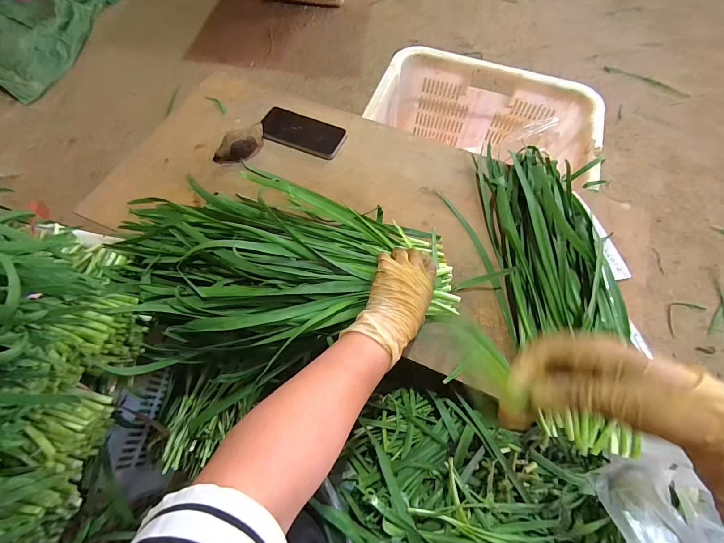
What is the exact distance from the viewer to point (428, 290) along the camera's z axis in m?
0.417

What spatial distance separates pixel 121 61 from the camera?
4.300 feet

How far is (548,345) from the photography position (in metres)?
0.245

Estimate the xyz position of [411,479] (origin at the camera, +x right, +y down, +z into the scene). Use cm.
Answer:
(6.5, 27.0, 43.4)

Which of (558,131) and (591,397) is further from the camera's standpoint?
(558,131)

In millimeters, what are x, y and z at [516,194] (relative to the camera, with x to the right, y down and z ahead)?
(259, -129, 561)

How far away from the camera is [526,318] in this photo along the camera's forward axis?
1.517ft

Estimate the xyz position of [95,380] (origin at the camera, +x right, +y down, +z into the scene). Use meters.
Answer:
(-0.327, 0.134, 0.410)

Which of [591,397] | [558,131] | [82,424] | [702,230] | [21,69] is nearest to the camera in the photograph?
[591,397]

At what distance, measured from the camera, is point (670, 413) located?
0.654ft

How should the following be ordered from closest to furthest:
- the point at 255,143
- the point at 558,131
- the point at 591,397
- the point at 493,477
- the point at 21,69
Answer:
the point at 591,397, the point at 493,477, the point at 255,143, the point at 558,131, the point at 21,69

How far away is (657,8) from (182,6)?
221.4 cm

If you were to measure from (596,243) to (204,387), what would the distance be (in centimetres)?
66.6

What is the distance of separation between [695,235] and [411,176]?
854 mm

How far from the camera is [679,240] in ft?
2.937

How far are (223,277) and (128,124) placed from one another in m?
1.038

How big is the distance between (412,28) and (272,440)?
1.708 metres

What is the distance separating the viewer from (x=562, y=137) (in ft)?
2.643

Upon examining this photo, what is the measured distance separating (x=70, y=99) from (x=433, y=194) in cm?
138.0

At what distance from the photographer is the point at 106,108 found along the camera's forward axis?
115.9 cm

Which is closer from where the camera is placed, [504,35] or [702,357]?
[702,357]

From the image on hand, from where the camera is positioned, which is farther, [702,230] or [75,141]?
[75,141]

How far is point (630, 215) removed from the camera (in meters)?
0.551
